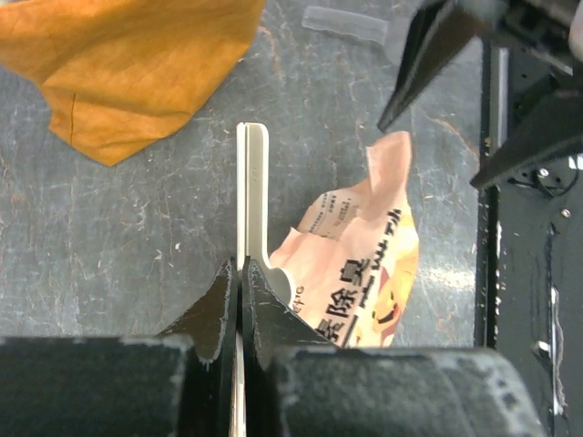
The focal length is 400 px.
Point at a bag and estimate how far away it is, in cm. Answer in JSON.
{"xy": [348, 255], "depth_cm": 31.4}
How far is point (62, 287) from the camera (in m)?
0.460
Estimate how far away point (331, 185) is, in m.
0.487
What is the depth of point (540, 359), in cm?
42.9
